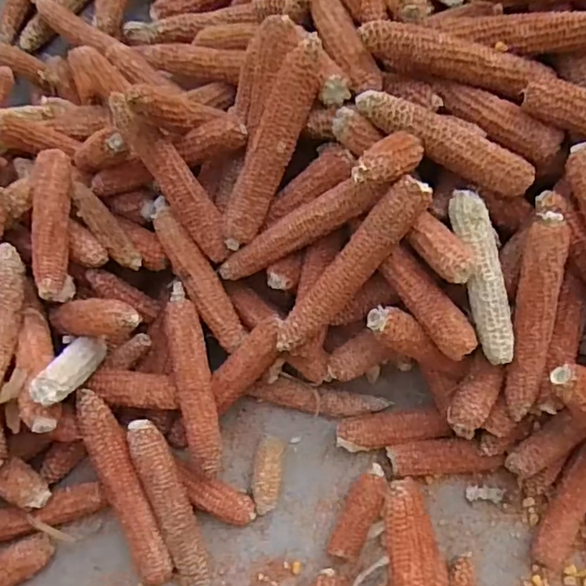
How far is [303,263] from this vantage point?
52.6cm

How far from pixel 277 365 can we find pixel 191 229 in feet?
0.490

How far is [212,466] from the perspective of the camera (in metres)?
0.518

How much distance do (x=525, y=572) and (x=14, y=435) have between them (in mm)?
484

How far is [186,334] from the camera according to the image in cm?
53.4

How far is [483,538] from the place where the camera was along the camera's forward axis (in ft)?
1.731

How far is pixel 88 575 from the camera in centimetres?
54.6

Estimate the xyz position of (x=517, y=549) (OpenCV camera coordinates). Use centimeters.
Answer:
(21.0, 24.0, 52.1)

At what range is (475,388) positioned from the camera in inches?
19.04

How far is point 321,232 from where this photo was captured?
49.5 cm

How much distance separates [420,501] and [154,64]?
1.763 ft

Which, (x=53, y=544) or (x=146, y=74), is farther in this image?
(x=146, y=74)

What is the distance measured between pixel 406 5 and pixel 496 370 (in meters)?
0.311

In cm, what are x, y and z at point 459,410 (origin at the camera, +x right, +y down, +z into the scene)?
(14.2, 10.0, 48.3)

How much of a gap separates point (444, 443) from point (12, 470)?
39.5cm

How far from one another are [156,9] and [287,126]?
1.196ft

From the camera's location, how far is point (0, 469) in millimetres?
523

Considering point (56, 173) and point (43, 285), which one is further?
point (56, 173)

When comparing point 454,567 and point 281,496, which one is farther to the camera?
point 281,496

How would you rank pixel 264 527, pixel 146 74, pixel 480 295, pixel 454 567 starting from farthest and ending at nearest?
pixel 146 74 → pixel 264 527 → pixel 454 567 → pixel 480 295

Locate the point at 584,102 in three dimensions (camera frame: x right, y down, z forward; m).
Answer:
(0.224, -0.146, 0.444)

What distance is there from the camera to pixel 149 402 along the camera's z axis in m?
0.542

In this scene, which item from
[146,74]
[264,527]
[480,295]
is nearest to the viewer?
[480,295]
